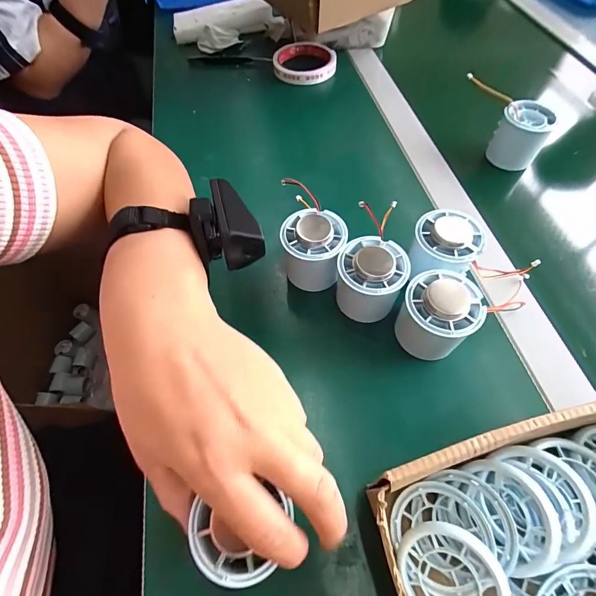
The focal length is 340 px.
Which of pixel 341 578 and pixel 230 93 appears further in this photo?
pixel 230 93

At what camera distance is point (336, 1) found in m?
0.452

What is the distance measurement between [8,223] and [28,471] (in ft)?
0.507

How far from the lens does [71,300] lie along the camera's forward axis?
1.055 meters

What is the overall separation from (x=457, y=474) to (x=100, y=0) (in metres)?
0.782

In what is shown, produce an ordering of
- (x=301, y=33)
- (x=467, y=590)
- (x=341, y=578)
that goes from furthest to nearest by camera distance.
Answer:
(x=301, y=33)
(x=341, y=578)
(x=467, y=590)

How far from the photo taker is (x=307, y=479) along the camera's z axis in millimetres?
154

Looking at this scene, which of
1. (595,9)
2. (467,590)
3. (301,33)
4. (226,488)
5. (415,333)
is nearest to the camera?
(226,488)

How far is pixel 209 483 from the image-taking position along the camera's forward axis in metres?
0.152

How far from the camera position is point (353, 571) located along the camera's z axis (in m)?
0.214

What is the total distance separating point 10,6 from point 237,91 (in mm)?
332

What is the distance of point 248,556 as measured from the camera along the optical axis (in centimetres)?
17.4

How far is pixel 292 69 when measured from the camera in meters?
0.481

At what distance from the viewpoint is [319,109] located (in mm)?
550

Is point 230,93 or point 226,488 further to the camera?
point 230,93

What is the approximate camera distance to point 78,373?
3.268 ft

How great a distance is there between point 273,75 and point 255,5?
10.8cm

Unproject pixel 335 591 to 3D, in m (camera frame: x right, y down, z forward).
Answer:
(0.023, 0.178, 0.209)

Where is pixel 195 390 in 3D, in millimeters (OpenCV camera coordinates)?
(-49, 44, 164)

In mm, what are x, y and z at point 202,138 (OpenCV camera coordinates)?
(-195, -326, 704)

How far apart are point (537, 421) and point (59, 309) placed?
4.030ft

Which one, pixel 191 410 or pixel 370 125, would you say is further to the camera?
pixel 370 125

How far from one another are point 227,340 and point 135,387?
0.051 meters
